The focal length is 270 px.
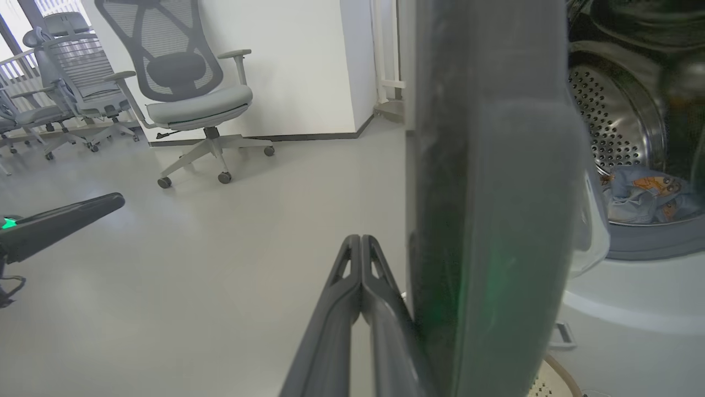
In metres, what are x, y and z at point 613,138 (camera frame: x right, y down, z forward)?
(0.476, -0.109, 0.473)

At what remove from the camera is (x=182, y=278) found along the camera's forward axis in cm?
77.3

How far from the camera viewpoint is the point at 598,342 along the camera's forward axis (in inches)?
12.84

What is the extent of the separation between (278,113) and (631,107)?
1646mm

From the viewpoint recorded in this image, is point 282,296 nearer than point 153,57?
Yes

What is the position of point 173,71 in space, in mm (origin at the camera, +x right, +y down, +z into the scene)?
(-929, -659, 1374)

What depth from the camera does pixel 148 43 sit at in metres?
1.286

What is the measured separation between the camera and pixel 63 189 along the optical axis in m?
1.498

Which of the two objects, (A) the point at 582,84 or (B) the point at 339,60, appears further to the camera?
(B) the point at 339,60

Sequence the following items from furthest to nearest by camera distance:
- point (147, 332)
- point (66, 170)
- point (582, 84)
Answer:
point (66, 170) > point (147, 332) > point (582, 84)

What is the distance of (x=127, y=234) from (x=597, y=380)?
1373mm

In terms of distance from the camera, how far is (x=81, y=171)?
5.767 feet

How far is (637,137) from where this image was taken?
45.2 cm

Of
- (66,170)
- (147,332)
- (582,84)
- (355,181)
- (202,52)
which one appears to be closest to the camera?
(582,84)

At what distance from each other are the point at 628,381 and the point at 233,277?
80.3cm

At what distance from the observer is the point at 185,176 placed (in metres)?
1.460

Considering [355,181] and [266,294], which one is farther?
[355,181]

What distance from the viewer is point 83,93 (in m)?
2.339

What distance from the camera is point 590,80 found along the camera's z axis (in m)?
0.470

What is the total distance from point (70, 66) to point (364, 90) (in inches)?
102.47

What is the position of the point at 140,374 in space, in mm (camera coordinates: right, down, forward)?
(-446, 373, 545)

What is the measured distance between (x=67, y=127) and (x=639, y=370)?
4.166 m

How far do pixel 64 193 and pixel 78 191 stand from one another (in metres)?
0.077
